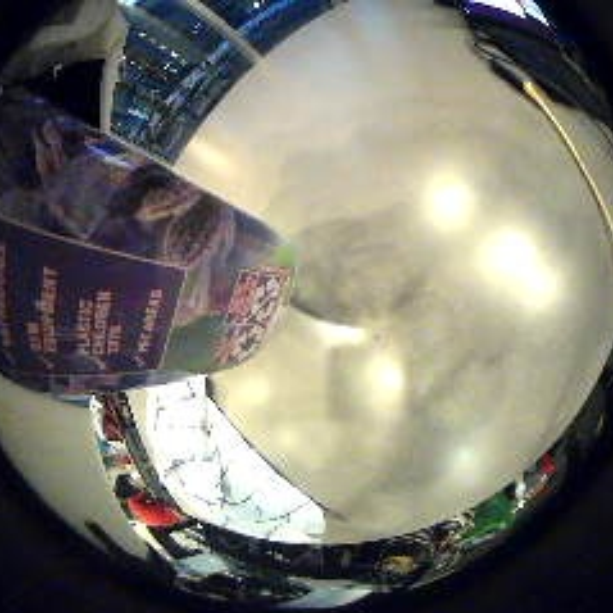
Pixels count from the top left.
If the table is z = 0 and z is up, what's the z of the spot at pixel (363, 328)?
Approximately 0.0 cm
